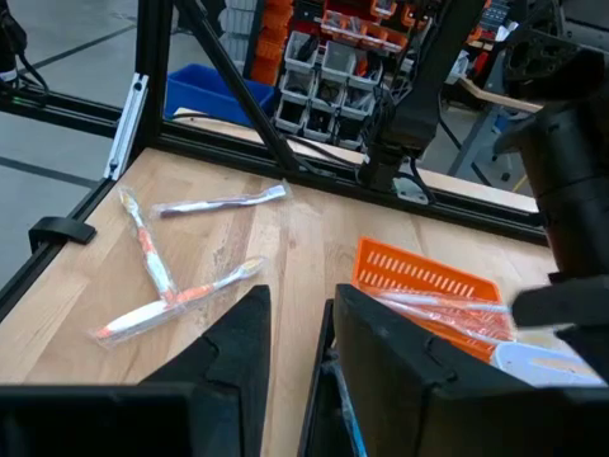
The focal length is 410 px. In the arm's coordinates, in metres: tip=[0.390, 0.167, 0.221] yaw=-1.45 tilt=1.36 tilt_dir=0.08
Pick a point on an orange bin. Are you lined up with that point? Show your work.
Orange bin: at (430, 282)
Going straight down, the gripper lands: below the picture
Gap right in the picture: about 0.203 m
Gap up in the picture: about 0.255 m
Picture right, in the arm's axes = (cos(yaw), sin(yaw)) = (cos(-1.45), sin(-1.45)) = (0.121, -0.993)
Picture up, in the arm's axes = (-sin(yaw), cos(yaw)) = (0.993, 0.121)
Move = gap right * picture right + gap up * picture up = 0.203 * (0.121, -0.993) + 0.255 * (0.993, 0.121) = (0.278, -0.171) m
Goal = tip + move = (0.390, 0.167) + (0.278, -0.171) = (0.668, -0.004) m
Distance to move = sqrt(0.278^2 + (-0.171)^2) = 0.326 m
Lined up (within 0.02 m)? 0.326 >= 0.02, so no
